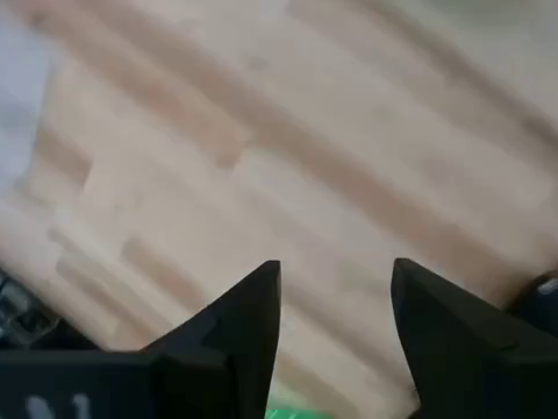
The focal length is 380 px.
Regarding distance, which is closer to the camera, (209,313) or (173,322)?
(209,313)

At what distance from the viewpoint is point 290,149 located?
0.358m

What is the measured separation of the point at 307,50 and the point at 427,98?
110 mm

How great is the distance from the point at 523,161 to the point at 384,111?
0.119 m

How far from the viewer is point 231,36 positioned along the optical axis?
347 millimetres

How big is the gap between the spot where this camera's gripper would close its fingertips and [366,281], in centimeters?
27.4

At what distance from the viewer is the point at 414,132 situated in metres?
0.316

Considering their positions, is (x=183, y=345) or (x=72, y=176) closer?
(x=183, y=345)

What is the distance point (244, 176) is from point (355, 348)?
21.3cm

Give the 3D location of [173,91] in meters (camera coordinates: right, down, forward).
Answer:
(-0.104, -0.117, 0.382)

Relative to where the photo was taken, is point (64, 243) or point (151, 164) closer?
point (151, 164)

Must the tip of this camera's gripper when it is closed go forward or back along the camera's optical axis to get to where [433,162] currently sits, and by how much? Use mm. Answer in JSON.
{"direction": "forward", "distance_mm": 210}

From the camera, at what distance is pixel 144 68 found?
38.6 centimetres

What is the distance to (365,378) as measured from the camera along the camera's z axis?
0.400 meters

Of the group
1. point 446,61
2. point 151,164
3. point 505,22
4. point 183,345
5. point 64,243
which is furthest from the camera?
point 64,243

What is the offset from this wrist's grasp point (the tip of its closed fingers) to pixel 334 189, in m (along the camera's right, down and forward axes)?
(0.035, -0.038, 0.246)

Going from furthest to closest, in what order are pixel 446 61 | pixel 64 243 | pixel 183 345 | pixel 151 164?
pixel 64 243 > pixel 151 164 > pixel 446 61 > pixel 183 345

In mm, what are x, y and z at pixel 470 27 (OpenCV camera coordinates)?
(128, -121, 246)

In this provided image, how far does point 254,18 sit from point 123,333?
1.355 ft

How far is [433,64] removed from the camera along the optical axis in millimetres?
298

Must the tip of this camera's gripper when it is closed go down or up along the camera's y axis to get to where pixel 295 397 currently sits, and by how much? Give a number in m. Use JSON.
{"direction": "down", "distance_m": 0.200}

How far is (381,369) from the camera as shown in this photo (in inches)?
15.35

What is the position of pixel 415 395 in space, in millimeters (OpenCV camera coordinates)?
(142, 193, 384)

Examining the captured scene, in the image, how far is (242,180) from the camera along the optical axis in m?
0.384

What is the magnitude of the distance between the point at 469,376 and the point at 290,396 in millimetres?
422

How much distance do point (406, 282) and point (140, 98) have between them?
0.375m

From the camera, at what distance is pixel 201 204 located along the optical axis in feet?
1.340
